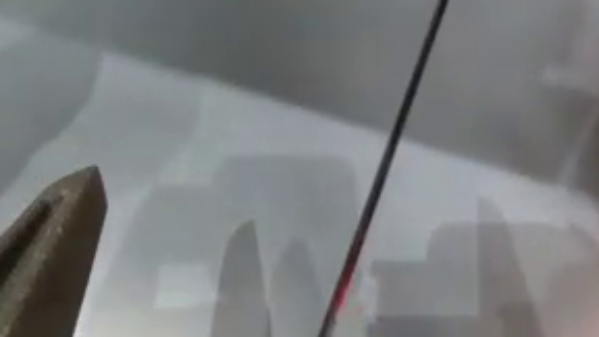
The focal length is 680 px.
I need the actual distance from the spot at (335, 192) to the spot at (512, 271), not the on-screen one. Answer: 2.5 inches
If I'm looking through this camera, how far away is the spot at (335, 192)? Answer: 9.0 inches
Is the spot at (171, 148) nearer the camera than the spot at (371, 329), or is it the reverse? Answer: the spot at (371, 329)
